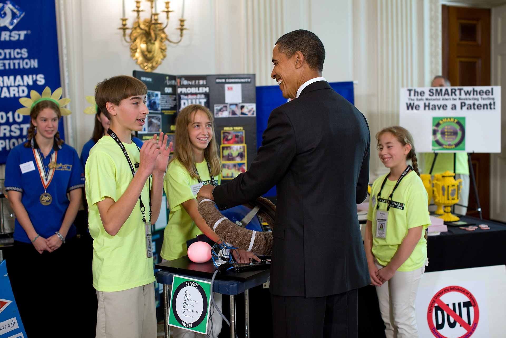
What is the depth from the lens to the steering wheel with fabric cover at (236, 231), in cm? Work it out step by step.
Opposite edges: (197, 208), (275, 208)
Physical size across the view: about 31.9 cm
Size in pixels = 275 - 197 = 78 px
Focal length: about 410 px
Depth = focal length * physical size / size in pixels = 410 * 31.9 / 78 = 167.7 cm
